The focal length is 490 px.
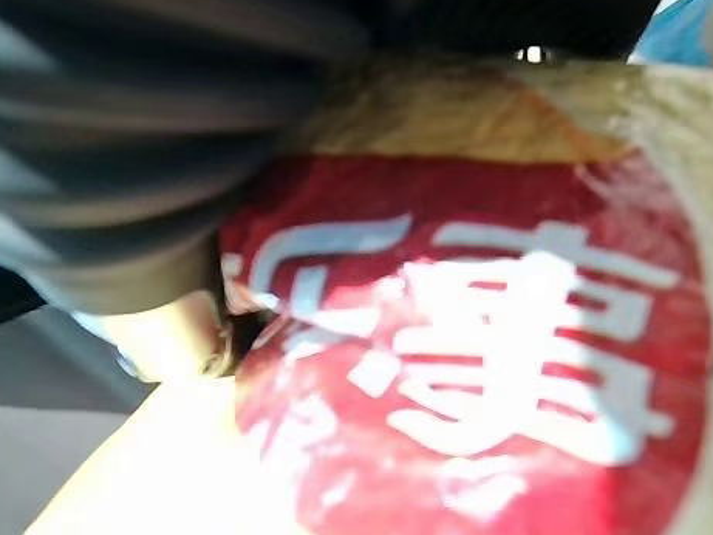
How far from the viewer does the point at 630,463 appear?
62 millimetres

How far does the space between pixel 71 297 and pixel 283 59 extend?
51 mm

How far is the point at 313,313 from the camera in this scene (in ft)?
0.268

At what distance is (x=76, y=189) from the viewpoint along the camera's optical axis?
0.068m

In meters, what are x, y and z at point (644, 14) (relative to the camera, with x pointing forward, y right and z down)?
(0.096, 0.055, -0.048)

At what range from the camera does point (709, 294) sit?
6.9 cm

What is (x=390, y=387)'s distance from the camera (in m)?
0.074

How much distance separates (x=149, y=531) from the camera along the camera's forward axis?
0.080 metres

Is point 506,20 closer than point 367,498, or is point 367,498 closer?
point 367,498

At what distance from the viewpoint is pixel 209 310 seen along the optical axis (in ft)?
0.310

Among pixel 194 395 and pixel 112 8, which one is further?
pixel 194 395

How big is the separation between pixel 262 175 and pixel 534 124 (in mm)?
48

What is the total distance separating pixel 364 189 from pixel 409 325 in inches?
0.98

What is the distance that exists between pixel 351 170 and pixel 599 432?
0.057m

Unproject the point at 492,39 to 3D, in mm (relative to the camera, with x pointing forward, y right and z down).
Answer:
(99, 26, -43)

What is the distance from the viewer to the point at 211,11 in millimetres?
53

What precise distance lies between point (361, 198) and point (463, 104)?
0.026 metres

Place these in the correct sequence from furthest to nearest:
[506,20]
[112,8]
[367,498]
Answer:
1. [506,20]
2. [367,498]
3. [112,8]

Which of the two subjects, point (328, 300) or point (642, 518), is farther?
point (328, 300)

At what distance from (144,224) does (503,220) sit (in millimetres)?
55

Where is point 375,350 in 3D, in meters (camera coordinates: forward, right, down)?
(0.077, 0.003, 0.013)

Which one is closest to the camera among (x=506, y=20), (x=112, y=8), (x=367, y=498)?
(x=112, y=8)

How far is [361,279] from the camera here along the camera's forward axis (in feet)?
0.260
